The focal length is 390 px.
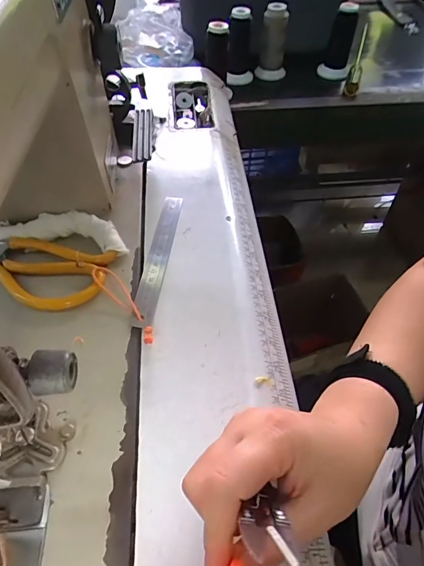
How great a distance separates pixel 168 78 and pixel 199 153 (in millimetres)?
210

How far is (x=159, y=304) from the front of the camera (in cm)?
34.4

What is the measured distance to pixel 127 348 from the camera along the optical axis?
0.32 metres

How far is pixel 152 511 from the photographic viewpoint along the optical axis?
248 millimetres

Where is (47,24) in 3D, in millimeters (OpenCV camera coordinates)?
(-113, -178, 267)

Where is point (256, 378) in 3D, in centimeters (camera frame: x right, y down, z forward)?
(3.5, 7.4, 30.5)

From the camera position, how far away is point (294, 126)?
0.82 m

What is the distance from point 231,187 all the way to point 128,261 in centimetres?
16.3

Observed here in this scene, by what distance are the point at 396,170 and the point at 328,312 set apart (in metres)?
0.63

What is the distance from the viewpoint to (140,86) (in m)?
0.51

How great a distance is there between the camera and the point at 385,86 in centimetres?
77.1

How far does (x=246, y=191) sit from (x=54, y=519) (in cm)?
37.8

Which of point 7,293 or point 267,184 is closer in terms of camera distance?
point 7,293

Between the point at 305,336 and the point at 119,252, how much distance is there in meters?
0.93

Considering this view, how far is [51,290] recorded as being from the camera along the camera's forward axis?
1.135 feet

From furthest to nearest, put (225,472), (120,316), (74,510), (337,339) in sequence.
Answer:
(337,339)
(120,316)
(74,510)
(225,472)

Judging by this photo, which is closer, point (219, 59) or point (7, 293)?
point (7, 293)

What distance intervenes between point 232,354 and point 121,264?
14.1 cm

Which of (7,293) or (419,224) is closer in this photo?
(7,293)

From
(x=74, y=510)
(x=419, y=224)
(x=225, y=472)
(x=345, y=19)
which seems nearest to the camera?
(x=225, y=472)

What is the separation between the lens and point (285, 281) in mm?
1067

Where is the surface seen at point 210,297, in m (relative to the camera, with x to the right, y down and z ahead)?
(-0.001, 0.013, 0.355)

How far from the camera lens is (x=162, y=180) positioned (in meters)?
0.45
